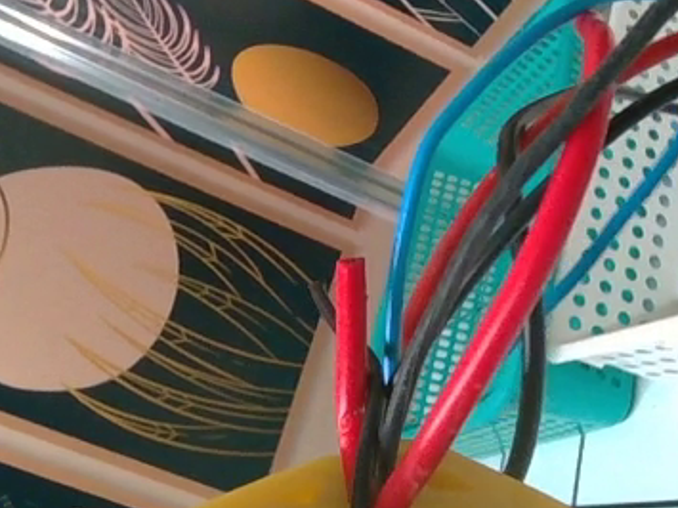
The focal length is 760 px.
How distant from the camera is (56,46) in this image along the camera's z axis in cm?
87.2

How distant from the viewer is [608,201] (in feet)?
1.530

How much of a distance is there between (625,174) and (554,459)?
7.88 inches

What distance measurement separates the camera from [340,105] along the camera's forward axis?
85.8 cm

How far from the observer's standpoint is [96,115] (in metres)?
0.884

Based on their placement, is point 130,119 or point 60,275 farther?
point 130,119

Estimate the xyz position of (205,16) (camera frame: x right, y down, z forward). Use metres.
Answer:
(-0.141, -0.251, 0.787)

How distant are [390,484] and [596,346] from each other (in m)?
0.332

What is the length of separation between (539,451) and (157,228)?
1.653 feet

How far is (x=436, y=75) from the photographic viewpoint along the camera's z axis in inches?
30.18

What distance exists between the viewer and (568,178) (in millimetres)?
72

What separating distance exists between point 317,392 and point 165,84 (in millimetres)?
405

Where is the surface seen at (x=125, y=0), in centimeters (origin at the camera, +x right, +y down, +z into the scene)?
(-23.0, -27.3, 80.2)

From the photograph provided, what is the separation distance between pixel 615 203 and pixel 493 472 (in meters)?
0.420

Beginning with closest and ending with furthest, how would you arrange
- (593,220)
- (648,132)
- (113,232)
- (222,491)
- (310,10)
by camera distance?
(593,220)
(648,132)
(310,10)
(222,491)
(113,232)

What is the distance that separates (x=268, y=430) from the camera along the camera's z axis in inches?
32.62

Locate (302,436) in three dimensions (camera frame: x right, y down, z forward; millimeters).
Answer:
(-39, 199, 839)

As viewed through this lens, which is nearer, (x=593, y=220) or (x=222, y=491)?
(x=593, y=220)

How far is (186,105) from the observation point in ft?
2.961

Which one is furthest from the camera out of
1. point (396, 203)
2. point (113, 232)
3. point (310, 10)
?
point (396, 203)

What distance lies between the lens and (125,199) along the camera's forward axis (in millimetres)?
862

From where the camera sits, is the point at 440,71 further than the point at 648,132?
Yes

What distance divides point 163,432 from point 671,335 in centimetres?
58.2
